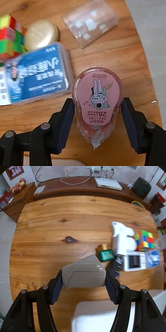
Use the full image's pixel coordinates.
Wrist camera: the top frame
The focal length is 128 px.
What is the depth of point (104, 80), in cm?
10.7
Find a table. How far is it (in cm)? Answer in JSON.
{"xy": [100, 50], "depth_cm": 16.6}
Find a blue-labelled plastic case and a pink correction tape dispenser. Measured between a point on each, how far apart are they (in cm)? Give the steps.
Blue-labelled plastic case: at (40, 73), depth ≈ 13.0 cm
Pink correction tape dispenser: at (97, 98), depth ≈ 10.6 cm
Gap in the image plane ≈ 6.6 cm
Depth gap = 13.0 − 10.6 = 2.4 cm
Total distance = √(gap in the image plane² + depth gap²) = √(6.6² + 2.4²) = 7.0 cm
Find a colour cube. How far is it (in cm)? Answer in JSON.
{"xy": [1, 38], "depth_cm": 11.9}
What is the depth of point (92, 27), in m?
0.155
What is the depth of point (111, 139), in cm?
14.5
